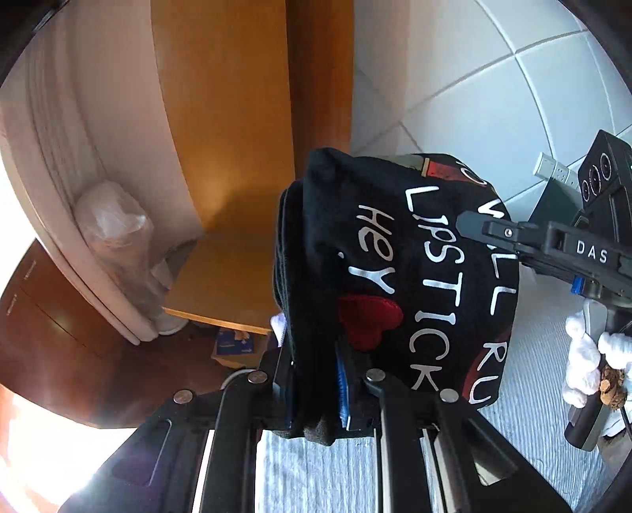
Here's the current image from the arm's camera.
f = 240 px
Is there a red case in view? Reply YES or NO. NO
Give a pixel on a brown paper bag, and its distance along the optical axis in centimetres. brown paper bag not found
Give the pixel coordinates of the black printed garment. (395, 276)
